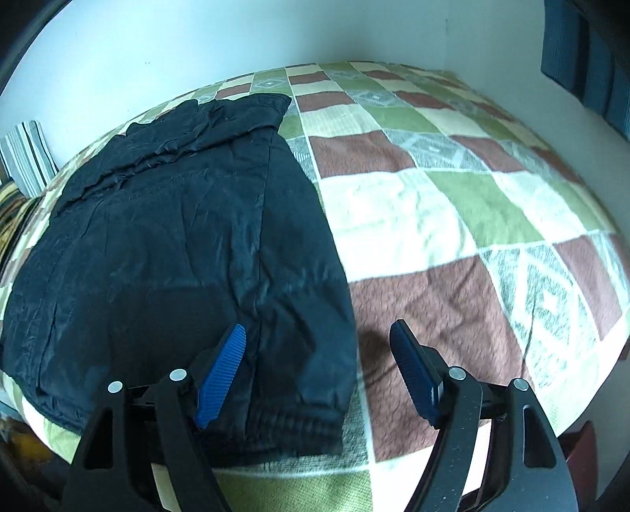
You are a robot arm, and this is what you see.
From where this photo was taken, how far away is the spot at (470, 120) (cm)? 31.6
What distance is the spot at (184, 283) from the camera at (cm)? 13.9
Tell me the distance from the viewpoint to the spot at (365, 325). In cm, please. 13.2
What is the depth value of the spot at (208, 171) (cm)? 20.1
Could you estimate how far the spot at (470, 86) is from the camera (cm)? 51.4
